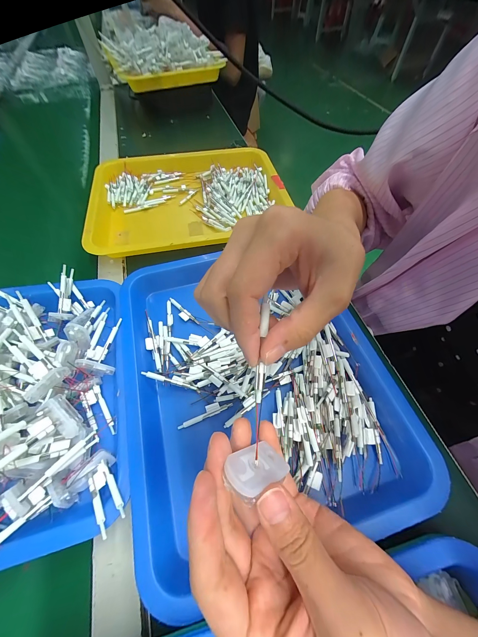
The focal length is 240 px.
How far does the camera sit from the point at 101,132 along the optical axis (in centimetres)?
57.6

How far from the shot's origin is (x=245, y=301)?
0.369 feet

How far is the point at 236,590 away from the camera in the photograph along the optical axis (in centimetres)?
9.8

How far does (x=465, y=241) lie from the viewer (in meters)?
0.182

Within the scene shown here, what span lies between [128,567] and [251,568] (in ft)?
0.512

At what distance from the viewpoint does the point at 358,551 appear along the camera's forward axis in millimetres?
122

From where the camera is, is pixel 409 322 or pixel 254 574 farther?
pixel 409 322

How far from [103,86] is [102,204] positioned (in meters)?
0.642

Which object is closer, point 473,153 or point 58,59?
point 473,153

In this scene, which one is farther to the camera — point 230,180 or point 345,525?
point 230,180

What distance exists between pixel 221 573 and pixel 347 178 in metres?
0.345

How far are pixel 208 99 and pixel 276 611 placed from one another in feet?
3.077

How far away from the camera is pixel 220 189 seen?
43.2 cm

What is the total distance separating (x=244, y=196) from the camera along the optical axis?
43.3 centimetres

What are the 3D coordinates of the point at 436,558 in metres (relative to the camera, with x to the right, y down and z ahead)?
(0.140, 0.170, 0.167)

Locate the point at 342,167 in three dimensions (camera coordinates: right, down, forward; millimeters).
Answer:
(125, -183, 285)

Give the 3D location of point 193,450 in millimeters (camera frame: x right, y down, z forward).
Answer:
(-45, 131, 233)

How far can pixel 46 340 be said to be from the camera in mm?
248

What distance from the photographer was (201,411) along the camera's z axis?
25.0 centimetres

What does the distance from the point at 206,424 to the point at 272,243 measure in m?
0.204

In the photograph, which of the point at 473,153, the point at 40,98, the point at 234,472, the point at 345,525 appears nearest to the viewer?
the point at 234,472

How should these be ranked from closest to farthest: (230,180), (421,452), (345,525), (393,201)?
(345,525) → (421,452) → (393,201) → (230,180)

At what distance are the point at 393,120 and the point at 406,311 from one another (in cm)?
18.3
